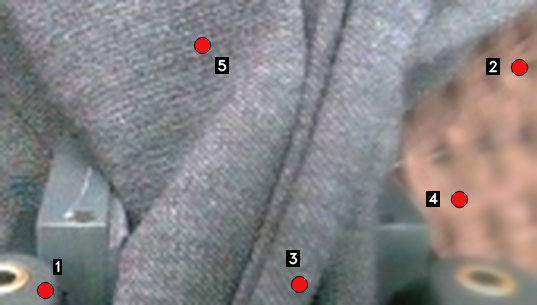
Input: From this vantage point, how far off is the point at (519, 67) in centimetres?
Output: 20.0
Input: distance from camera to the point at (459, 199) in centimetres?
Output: 18.8
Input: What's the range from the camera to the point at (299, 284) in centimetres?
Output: 7.6
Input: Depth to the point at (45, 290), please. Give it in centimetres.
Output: 7.1
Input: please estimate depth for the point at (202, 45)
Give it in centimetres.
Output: 9.0
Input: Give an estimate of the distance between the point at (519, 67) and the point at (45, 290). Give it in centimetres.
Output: 16.2
